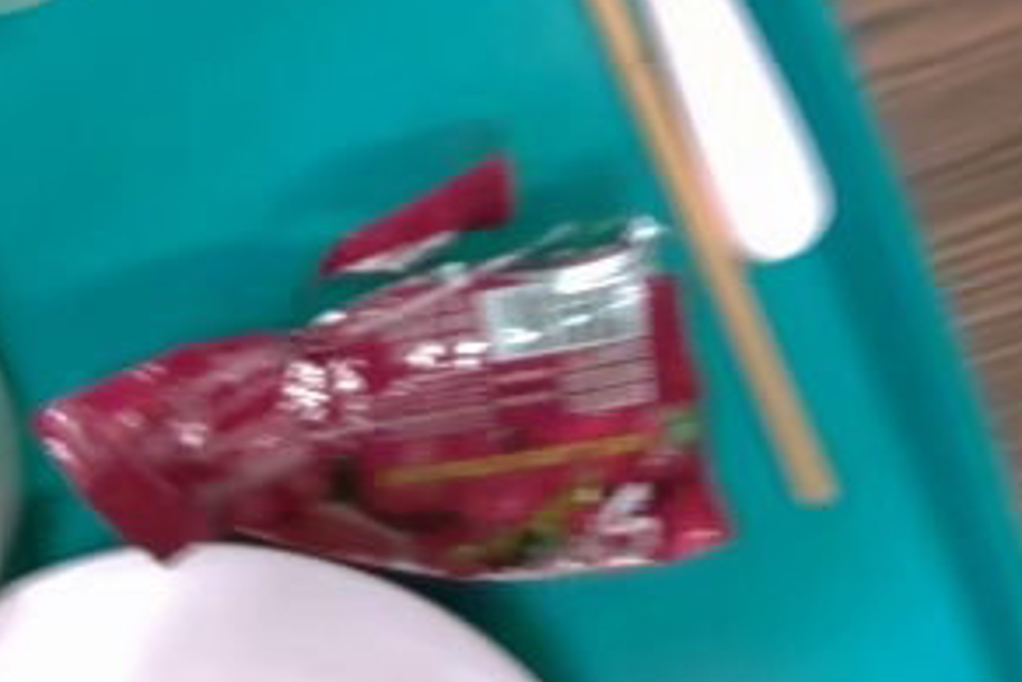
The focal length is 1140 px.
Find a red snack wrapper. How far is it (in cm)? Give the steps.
Position in the image: (453, 435)
Opposite edges: (102, 513), (693, 379)
Apparent size = sqrt((693 - 102)^2 + (513 - 379)^2) = 606 px
Actual size: about 12.6 cm
Distance = focal length * actual size / apparent size = 1140 * 12.6 / 606 = 23.7 cm
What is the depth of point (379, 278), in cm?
25.1
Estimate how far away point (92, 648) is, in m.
0.267
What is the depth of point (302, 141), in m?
0.244
